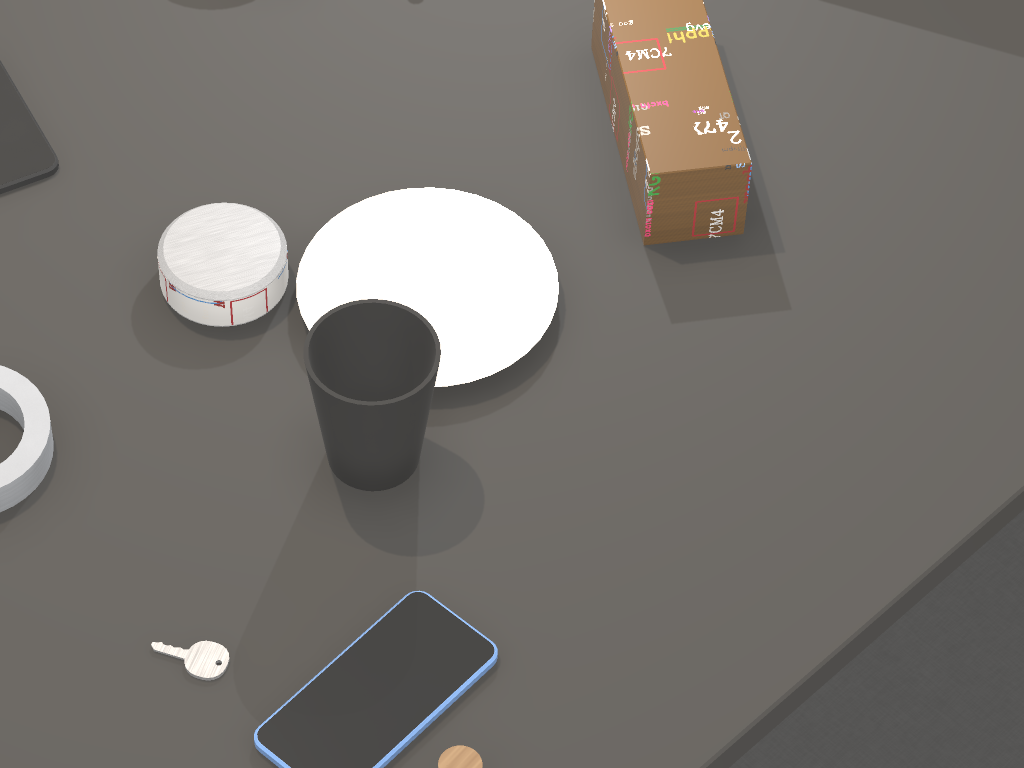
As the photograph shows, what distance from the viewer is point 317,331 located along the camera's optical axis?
6.344 ft

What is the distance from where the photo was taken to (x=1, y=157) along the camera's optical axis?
7.028 ft

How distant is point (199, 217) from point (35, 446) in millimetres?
206

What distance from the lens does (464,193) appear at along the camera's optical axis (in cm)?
212.1

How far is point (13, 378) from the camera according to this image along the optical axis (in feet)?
6.568

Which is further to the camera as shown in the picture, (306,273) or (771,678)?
(306,273)

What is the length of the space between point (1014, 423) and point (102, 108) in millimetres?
665

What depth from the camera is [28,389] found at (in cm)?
199.7

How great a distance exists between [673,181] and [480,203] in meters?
0.136

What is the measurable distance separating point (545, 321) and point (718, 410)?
0.128 metres

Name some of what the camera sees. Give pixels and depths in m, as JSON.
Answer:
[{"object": "plate", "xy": [438, 273], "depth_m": 2.092}, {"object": "cup", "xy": [372, 369], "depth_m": 1.985}]

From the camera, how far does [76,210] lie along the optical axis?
6.971ft

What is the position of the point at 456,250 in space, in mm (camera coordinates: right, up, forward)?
(-37, 89, 2105)

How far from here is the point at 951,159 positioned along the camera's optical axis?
7.134ft

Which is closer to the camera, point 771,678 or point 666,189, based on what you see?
point 771,678

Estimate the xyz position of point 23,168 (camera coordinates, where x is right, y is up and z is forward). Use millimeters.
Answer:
(-332, 146, 2136)

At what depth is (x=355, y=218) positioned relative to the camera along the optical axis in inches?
82.94
